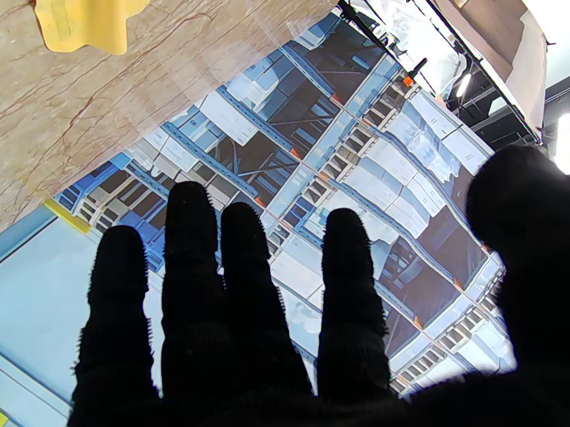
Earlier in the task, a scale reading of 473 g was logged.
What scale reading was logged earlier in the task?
The scale reading logged earlier was 473 g.
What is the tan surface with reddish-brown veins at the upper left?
It is a marble-patterned surface, like a countertop or tabletop.
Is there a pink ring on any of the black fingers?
No, there is no pink ring on any of the fingers.
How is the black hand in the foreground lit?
Dark, almost a silhouette
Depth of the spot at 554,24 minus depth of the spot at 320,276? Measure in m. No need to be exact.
2.63m
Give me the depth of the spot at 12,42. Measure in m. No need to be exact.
0.19m
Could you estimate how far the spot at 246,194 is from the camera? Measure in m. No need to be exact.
0.56m
